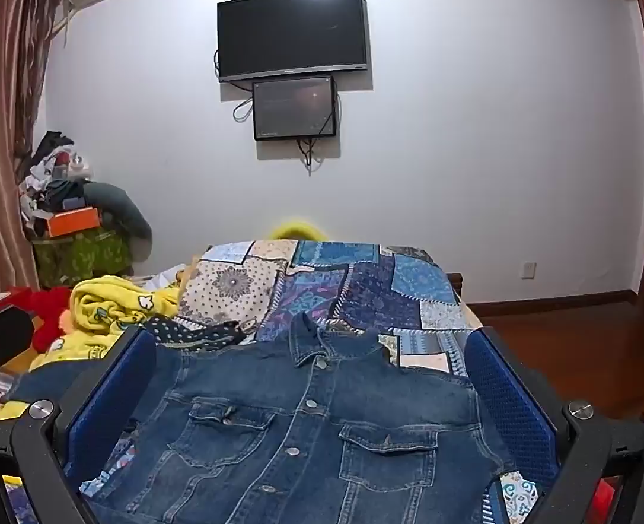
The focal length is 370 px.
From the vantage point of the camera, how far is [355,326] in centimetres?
81.3

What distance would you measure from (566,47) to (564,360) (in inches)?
62.72

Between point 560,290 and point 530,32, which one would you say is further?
point 560,290

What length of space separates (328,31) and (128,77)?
114.3 centimetres

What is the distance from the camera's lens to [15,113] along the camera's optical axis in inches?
57.47

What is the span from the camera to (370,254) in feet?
3.580

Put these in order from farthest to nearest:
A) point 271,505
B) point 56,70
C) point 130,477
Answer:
point 56,70 > point 130,477 > point 271,505

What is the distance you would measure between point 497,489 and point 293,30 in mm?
1794

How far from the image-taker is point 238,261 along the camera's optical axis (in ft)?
3.304

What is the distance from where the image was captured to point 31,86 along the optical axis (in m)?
1.519

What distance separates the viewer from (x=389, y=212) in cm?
177.2

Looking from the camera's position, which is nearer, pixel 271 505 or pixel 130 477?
pixel 271 505

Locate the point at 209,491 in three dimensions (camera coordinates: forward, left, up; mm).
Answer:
(319, 114, -245)

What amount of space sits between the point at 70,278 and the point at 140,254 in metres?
0.491

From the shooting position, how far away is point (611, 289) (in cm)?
177.8

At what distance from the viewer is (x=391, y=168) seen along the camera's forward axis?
5.582ft

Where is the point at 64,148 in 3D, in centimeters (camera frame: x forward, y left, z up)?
(171.9, 154.1, 65.0)

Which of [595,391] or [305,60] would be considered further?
[305,60]

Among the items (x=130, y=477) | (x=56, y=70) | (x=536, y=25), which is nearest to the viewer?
(x=130, y=477)

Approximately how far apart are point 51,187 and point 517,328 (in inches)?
100.81

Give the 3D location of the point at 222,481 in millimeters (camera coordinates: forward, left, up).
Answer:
(345, 107, -248)

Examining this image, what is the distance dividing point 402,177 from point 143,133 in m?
1.408

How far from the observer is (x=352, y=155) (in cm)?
170.0
